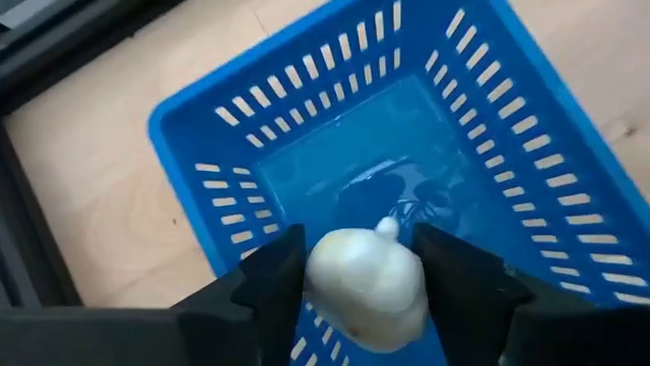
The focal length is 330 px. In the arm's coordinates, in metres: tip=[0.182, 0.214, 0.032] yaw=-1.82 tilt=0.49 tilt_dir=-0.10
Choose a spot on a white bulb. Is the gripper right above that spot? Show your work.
White bulb: pixel (373, 290)
Spot straight below the gripper: (357, 240)
Offset right in the image ~ 0.004 m
Offset up in the image ~ -0.011 m
Image right, in the arm's axes = (cos(yaw), sin(yaw)) = (cos(-1.82), sin(-1.82)) = (-0.247, -0.969)
Image up, in the arm's axes = (-sin(yaw), cos(yaw)) = (0.969, -0.247)
Move = offset right * image right + offset up * image up = 0.004 * (-0.247, -0.969) + (-0.011) * (0.969, -0.247) = (-0.012, -0.001) m
Target = tip + move = (0.182, 0.214) + (-0.012, -0.001) = (0.170, 0.213) m
Length of the move = sqrt((-0.012)**2 + (-0.001)**2) = 0.012 m
Lined up (within 0.02 m)? 0.012 < 0.02, so yes
